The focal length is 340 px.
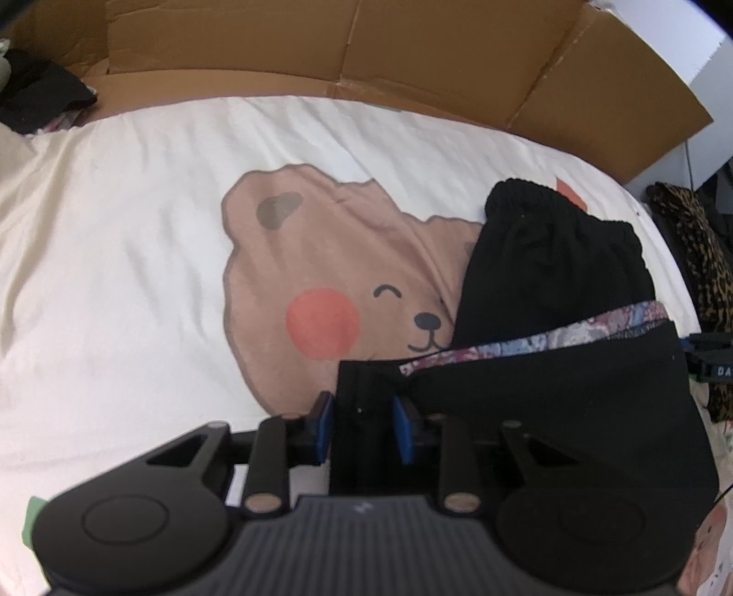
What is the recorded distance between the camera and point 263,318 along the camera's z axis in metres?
0.150

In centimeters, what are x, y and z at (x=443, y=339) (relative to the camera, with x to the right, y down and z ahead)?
(4.0, 1.0, 16.9)

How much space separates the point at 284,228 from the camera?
0.172 meters

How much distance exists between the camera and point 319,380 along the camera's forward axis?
0.147 m

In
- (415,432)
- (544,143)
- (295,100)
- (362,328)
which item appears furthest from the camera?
(544,143)

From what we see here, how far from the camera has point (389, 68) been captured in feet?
0.865

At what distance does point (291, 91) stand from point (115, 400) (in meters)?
0.290

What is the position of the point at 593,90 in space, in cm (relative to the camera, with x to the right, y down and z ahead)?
(23.8, -23.9, 22.5)

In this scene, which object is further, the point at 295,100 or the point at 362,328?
the point at 295,100

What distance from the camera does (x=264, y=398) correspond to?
13.7cm

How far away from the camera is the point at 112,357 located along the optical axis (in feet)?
0.402

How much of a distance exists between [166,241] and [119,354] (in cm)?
6.4

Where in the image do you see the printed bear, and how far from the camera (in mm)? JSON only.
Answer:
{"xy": [330, 284], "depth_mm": 166}

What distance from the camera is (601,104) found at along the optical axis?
237 millimetres

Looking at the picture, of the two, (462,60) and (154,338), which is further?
(462,60)

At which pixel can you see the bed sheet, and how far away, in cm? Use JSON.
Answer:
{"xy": [138, 229], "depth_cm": 14.9}

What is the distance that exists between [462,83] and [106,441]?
398mm

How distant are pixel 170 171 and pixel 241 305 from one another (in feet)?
0.354

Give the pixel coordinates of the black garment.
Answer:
[541,399]

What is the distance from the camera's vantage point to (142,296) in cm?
13.8
